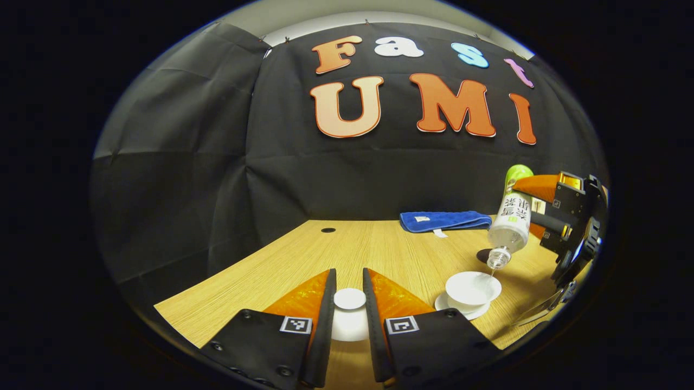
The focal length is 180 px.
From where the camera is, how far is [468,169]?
1.897ft

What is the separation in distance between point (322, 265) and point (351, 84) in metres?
0.769

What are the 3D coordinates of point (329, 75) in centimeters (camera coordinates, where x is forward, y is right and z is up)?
(60.0, -8.3, 64.3)

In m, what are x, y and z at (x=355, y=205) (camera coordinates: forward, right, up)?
(0.728, 0.033, -0.031)

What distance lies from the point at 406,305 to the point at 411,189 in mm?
632

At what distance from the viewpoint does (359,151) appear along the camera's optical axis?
2.170ft

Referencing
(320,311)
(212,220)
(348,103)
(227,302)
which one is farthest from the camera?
(348,103)

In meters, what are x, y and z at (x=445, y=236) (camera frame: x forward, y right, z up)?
(0.502, 0.327, -0.146)

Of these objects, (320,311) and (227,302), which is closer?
(320,311)

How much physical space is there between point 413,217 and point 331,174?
0.392 m

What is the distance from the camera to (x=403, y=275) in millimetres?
318

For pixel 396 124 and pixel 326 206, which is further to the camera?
pixel 326 206

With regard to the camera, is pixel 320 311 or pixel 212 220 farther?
pixel 212 220

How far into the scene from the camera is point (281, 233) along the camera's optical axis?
77.0 centimetres

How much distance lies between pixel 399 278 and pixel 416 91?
0.742m

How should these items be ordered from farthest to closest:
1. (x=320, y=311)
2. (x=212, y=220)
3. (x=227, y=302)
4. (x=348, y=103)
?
(x=348, y=103), (x=212, y=220), (x=227, y=302), (x=320, y=311)

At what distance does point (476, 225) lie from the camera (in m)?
0.507

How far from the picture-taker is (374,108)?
60.1 cm

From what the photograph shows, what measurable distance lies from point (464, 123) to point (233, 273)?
3.119 ft

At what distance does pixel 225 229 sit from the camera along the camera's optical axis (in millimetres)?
557

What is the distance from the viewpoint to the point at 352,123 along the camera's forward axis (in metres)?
0.640

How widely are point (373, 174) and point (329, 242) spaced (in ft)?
1.134

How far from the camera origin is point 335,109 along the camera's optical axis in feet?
2.085
